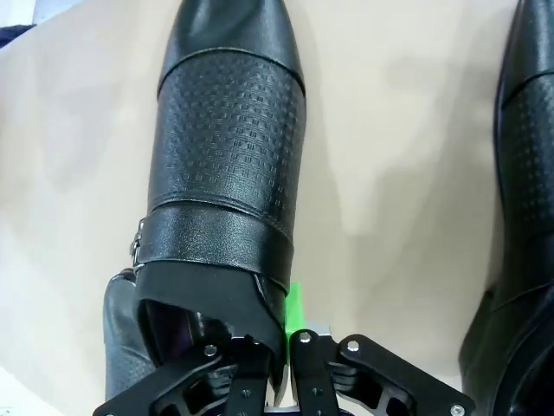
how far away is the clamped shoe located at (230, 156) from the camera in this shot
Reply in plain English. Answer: The clamped shoe located at (230, 156) is at a depth of 0.110 meters.
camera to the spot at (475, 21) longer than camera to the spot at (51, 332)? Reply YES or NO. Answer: NO
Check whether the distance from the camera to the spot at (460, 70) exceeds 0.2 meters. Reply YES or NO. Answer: NO
